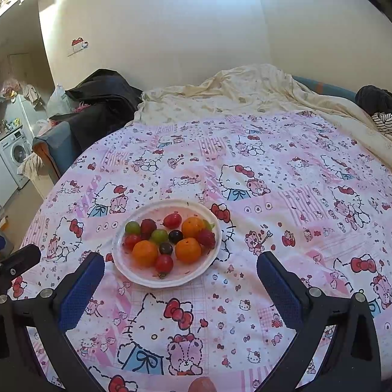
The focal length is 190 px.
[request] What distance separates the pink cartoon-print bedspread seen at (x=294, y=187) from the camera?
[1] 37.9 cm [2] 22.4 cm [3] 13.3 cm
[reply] 1
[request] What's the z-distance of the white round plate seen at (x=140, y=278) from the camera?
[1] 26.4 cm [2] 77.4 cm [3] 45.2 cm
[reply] 1
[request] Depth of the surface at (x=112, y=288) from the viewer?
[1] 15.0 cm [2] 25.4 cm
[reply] 2
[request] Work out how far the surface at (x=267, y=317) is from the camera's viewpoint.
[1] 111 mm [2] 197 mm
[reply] 2
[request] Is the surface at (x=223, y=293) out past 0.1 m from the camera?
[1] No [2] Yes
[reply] 2
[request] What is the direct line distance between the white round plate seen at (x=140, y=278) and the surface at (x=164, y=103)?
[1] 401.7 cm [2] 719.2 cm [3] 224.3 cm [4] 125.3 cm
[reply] 4
